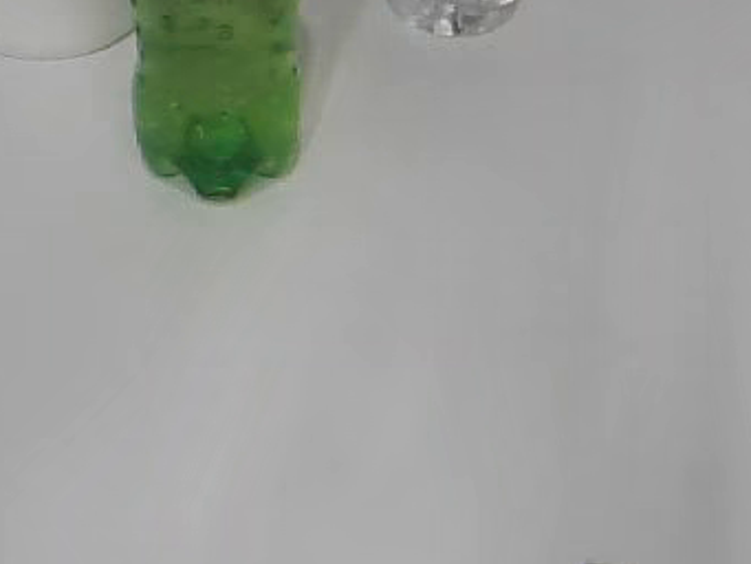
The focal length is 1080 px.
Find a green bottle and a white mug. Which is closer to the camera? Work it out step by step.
Green bottle: pixel (214, 5), depth ≈ 32.5 cm
White mug: pixel (29, 1), depth ≈ 40.2 cm
Compare the depths: 32.5 < 40.2
Closer: green bottle
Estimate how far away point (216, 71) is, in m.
0.34
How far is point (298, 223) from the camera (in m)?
0.38
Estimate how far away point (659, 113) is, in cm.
40.6
